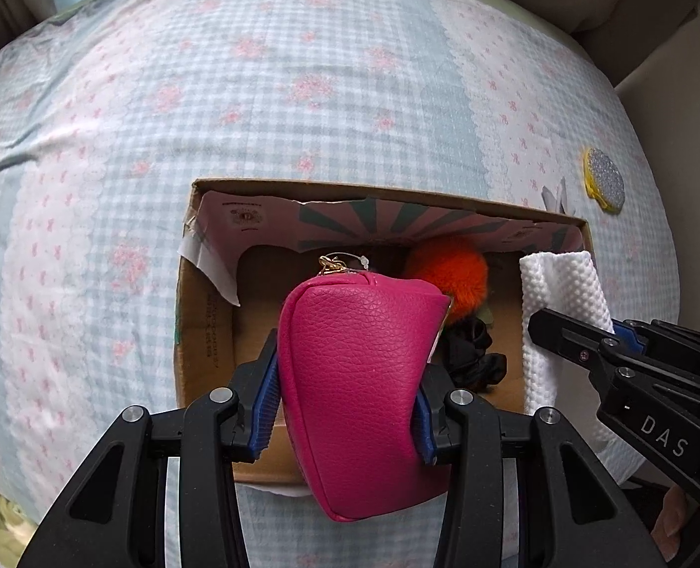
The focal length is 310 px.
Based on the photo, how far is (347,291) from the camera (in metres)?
0.10

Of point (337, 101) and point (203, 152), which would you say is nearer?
point (203, 152)

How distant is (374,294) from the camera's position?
9.7cm

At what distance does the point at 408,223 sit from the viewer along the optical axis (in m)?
0.22

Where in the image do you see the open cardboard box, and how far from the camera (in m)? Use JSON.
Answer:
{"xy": [203, 350], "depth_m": 0.174}

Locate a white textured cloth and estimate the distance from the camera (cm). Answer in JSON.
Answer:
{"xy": [561, 296], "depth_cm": 12.7}

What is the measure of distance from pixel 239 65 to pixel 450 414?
1.281 ft

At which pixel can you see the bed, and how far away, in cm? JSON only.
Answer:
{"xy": [94, 167], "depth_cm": 23.6}

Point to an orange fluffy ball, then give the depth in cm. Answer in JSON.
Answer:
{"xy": [452, 276], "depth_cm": 22.5}

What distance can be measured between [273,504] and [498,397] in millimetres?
235

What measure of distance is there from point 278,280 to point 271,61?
0.872 ft

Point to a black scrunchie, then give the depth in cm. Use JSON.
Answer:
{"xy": [474, 355], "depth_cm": 24.0}

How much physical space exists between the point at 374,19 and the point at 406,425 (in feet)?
1.59

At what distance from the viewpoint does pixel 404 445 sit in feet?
0.28

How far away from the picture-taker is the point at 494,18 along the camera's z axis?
36.6cm

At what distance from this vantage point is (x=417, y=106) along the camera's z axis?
0.31 m

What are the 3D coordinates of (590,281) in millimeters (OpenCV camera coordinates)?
(116, 1, 114)

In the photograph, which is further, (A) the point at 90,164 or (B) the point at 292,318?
(A) the point at 90,164

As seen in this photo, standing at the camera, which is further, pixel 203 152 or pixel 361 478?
pixel 203 152

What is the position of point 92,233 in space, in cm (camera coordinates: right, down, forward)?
(-26.6, -4.6, 23.0)

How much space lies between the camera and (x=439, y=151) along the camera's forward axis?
307 mm

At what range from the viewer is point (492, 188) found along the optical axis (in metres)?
0.31

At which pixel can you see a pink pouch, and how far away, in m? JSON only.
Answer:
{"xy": [360, 390], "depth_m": 0.088}
